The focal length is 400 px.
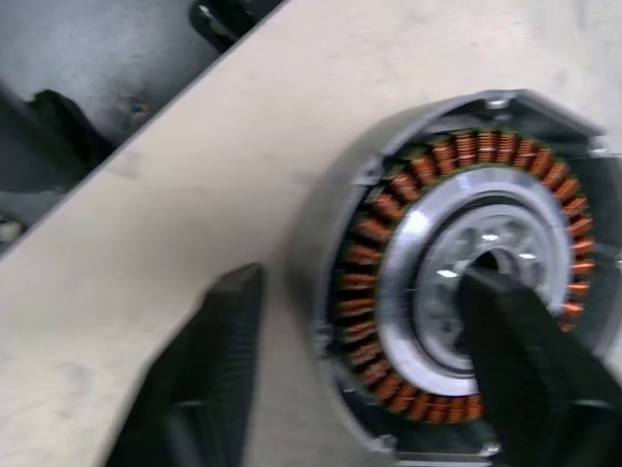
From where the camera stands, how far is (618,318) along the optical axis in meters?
0.139

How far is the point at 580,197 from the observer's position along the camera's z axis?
11.4cm

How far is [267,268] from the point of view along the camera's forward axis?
0.108m

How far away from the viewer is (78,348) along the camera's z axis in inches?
3.84

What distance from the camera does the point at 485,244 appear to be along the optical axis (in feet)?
0.344

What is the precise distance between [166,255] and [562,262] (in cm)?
11.0

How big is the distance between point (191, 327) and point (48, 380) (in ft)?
0.163

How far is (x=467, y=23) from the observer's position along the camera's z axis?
0.437ft

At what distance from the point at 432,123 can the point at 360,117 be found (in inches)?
0.91

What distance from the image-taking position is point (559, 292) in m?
0.117

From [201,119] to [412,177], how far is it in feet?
0.184

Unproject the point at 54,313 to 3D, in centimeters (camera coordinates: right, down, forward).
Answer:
(-6.2, 1.9, 9.5)

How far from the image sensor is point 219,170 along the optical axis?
0.106 m

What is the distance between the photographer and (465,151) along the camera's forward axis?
0.102 metres

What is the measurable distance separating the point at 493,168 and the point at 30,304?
4.66 inches

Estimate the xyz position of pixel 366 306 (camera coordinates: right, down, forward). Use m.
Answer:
(0.014, 0.018, 0.099)

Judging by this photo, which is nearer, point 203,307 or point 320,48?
point 203,307

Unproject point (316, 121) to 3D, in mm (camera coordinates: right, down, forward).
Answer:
(1, -32, 115)
